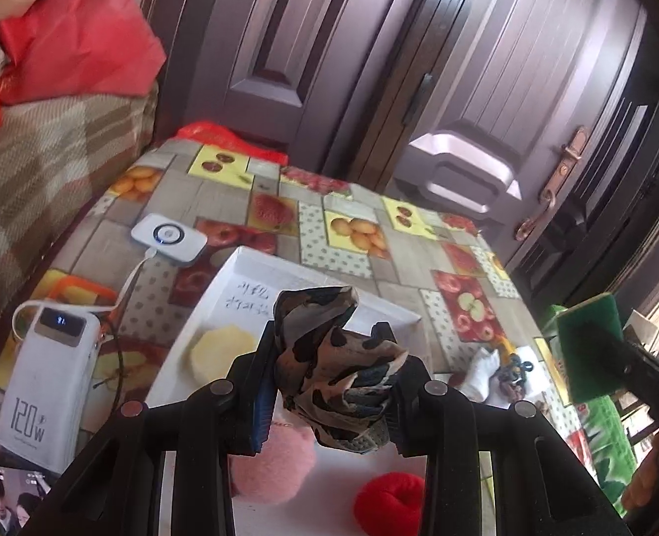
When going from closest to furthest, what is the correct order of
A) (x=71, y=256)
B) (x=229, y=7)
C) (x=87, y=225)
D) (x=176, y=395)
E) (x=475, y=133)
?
1. (x=176, y=395)
2. (x=71, y=256)
3. (x=87, y=225)
4. (x=229, y=7)
5. (x=475, y=133)

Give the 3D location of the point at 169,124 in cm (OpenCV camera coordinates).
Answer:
(-43.1, -38.4, 67.4)

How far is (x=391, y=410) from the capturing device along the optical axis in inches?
3.13

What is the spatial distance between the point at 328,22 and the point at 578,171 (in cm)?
105.9

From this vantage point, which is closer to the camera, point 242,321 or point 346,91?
point 242,321

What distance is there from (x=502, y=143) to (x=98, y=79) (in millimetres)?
1086

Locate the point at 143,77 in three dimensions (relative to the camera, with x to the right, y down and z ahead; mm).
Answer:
(-328, -333, 386)

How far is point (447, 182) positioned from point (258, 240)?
74.7cm

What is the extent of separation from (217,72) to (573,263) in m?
2.07

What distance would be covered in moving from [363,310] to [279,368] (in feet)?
0.99

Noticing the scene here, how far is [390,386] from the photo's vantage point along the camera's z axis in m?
0.08

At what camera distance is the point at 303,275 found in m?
0.37

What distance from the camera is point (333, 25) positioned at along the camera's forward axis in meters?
0.61

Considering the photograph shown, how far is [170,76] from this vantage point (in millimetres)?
545

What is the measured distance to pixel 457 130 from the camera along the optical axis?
2.699 feet

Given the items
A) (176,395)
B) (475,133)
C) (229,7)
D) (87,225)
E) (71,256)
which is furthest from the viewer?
(475,133)

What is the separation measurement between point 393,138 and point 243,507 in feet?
2.54

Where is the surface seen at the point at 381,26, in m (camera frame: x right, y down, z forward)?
(0.135, -0.615, 0.593)

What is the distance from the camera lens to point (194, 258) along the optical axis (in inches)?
13.73

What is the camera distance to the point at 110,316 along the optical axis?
10.02 inches

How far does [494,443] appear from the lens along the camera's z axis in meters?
0.06

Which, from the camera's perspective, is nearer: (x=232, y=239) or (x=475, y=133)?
(x=232, y=239)

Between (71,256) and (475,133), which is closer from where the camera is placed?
(71,256)
